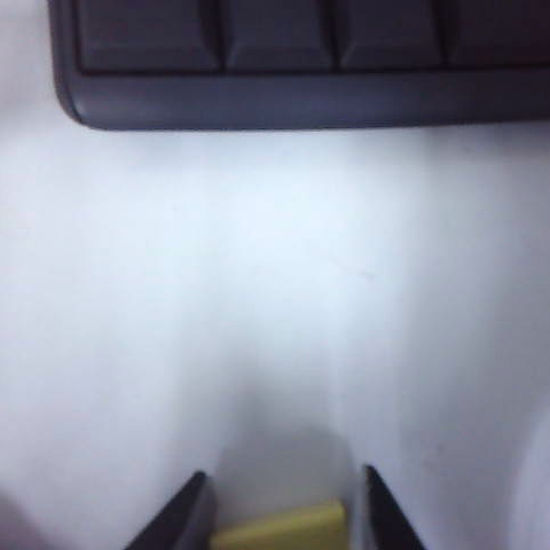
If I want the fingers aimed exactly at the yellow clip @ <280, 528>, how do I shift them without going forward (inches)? 0.1 left and 0.4 down
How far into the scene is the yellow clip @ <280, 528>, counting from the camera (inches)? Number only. 3.8
